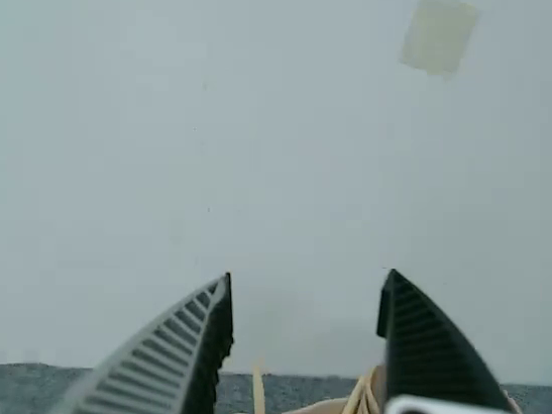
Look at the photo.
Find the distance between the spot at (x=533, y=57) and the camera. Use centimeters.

40.9 cm from the camera.

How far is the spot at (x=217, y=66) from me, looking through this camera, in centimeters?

Close to 37.7 cm.

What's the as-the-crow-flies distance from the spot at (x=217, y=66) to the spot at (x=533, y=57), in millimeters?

That's roughly 282 mm.

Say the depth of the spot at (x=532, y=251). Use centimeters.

I'd estimate 50.9 cm.

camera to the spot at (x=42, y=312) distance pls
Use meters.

I'd estimate 0.453 m.

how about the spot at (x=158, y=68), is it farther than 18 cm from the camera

Yep

